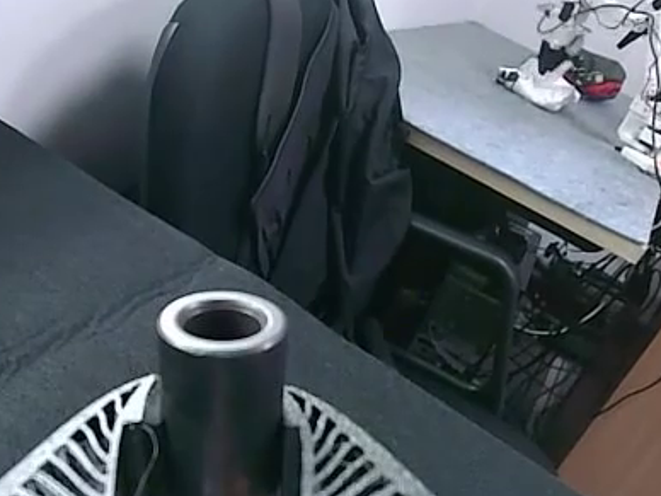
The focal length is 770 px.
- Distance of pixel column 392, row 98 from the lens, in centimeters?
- approximately 103.4 centimeters
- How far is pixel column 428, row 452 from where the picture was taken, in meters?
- approximately 0.470 meters
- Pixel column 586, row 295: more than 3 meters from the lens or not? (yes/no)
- no
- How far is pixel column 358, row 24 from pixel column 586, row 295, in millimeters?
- approximately 766 millimeters
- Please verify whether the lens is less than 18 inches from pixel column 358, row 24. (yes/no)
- no
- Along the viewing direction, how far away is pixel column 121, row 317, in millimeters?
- approximately 461 millimeters
